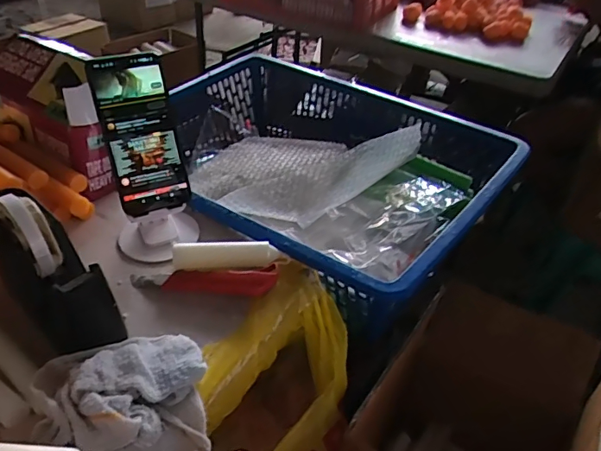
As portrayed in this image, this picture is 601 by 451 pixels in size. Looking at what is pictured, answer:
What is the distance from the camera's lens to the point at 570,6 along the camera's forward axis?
1.474 meters

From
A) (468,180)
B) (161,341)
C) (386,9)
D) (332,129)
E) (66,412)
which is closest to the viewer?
(66,412)

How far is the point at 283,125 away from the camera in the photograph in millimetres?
1014

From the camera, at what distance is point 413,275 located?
0.510 metres

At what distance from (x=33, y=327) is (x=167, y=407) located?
170mm

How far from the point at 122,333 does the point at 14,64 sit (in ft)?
1.458

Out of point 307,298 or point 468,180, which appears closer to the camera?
point 307,298

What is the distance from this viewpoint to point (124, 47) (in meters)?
2.317

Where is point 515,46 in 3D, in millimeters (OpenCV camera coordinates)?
(585, -486, 1301)

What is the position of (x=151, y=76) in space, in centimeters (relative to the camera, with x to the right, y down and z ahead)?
(-15.7, -15.7, 50.4)

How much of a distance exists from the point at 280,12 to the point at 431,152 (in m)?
0.765

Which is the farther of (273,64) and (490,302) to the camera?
(273,64)

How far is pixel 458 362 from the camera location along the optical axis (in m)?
0.930

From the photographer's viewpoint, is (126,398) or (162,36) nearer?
(126,398)

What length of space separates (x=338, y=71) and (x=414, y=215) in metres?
1.294

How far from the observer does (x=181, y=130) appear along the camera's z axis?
0.901 meters

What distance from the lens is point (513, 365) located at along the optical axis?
2.731ft

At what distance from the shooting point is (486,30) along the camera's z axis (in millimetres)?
1292

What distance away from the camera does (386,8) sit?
56.61 inches

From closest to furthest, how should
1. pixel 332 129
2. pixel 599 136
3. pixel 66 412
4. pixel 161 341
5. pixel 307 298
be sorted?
pixel 66 412
pixel 161 341
pixel 307 298
pixel 332 129
pixel 599 136

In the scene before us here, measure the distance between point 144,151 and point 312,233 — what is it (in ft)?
0.915

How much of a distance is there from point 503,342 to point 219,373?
58.1cm

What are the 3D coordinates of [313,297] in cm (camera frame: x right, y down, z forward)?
(1.4, 8.3, 55.5)
